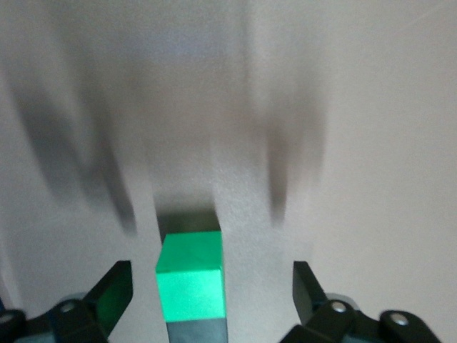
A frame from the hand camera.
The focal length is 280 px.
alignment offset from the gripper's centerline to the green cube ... Left: 8 mm and up: 22 mm
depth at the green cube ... 127 mm
